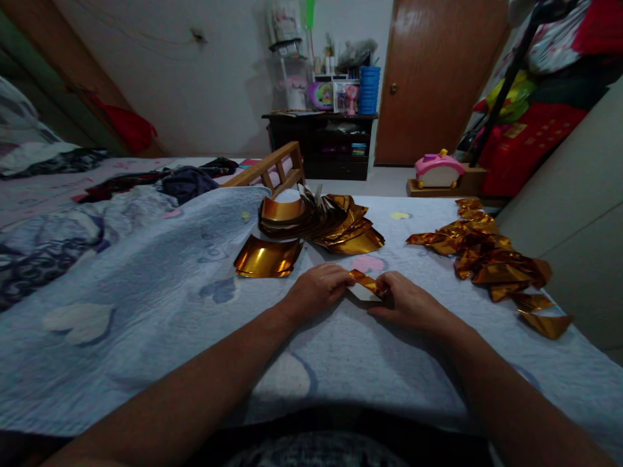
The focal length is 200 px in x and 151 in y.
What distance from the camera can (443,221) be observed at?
49.7 cm

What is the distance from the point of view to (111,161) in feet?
4.749

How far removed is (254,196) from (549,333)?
0.785 metres

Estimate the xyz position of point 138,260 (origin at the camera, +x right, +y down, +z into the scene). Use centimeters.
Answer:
(-28.5, 6.0, 39.2)

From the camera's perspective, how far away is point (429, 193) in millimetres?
1056

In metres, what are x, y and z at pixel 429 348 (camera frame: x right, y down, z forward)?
(0.159, 0.205, 0.253)

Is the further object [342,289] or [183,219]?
[183,219]

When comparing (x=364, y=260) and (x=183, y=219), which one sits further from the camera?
(x=183, y=219)

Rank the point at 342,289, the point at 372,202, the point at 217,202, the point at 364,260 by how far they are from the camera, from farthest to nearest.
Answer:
1. the point at 372,202
2. the point at 217,202
3. the point at 364,260
4. the point at 342,289

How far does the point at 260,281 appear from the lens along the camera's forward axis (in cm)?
40.8

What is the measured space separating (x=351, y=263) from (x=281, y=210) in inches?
9.00

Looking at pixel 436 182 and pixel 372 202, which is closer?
pixel 372 202

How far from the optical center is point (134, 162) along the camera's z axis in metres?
1.402

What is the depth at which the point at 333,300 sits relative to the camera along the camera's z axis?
12.54 inches

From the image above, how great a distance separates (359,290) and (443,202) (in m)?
0.485

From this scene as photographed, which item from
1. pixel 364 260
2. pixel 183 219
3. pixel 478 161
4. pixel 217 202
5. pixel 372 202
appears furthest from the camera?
pixel 478 161

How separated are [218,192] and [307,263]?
1.163 feet

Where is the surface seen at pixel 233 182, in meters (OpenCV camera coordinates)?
(-0.227, -0.205, 0.650)

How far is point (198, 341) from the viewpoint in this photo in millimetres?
335

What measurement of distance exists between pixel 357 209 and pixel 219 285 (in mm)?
375

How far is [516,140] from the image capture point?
753 mm

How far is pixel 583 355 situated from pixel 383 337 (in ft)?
0.911

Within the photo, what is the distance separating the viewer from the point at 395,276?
0.305 m
